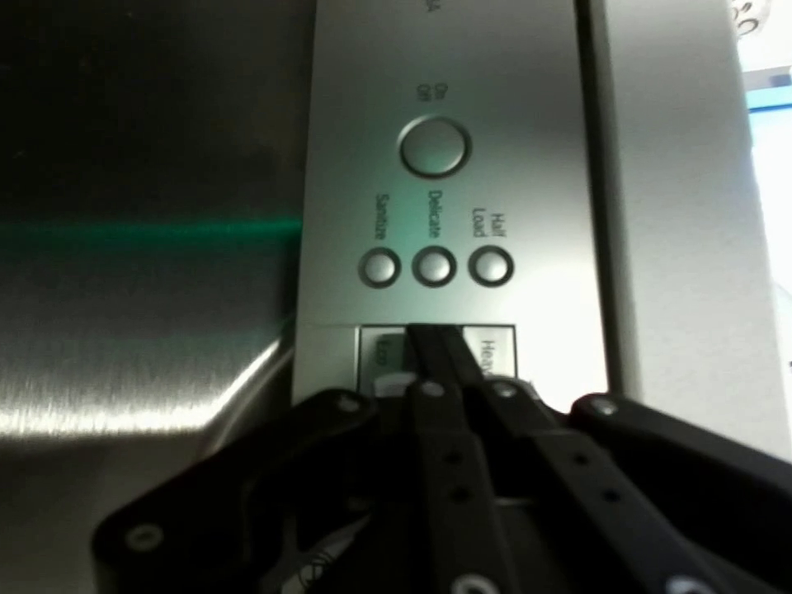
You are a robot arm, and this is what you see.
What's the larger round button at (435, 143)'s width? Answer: Around 0.021 metres.
